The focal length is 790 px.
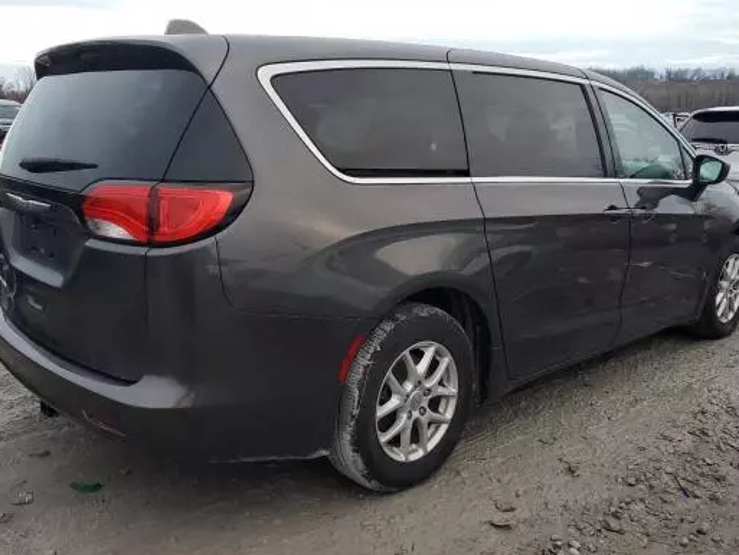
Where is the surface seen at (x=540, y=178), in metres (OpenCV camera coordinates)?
(0.81, -0.47, 3.70)

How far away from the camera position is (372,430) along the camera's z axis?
3.01m

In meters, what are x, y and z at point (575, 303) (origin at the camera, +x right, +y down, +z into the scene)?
(1.01, 0.13, 3.85)

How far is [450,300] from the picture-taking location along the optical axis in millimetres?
3361

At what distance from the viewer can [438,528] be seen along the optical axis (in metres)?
3.01

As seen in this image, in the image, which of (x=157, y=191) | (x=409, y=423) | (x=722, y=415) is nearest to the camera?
(x=157, y=191)

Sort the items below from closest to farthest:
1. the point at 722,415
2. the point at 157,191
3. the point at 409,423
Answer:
the point at 157,191 → the point at 409,423 → the point at 722,415

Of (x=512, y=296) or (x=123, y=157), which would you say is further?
(x=512, y=296)

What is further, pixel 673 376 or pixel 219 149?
pixel 673 376

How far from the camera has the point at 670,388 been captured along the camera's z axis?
176 inches

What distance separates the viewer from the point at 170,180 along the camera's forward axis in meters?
2.60

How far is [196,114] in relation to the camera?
267 cm

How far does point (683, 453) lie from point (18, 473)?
117 inches

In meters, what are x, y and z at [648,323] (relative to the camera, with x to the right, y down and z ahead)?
(1.62, 0.27, 4.52)

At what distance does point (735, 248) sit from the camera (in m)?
5.30

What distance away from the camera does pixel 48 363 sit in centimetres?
295

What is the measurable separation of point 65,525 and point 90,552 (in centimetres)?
24

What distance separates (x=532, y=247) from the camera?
3.54m

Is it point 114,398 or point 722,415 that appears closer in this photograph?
point 114,398

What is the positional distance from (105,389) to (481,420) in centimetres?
200

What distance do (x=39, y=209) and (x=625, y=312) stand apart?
2.96m

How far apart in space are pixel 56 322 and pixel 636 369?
3375 millimetres

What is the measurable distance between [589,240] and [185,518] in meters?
2.28
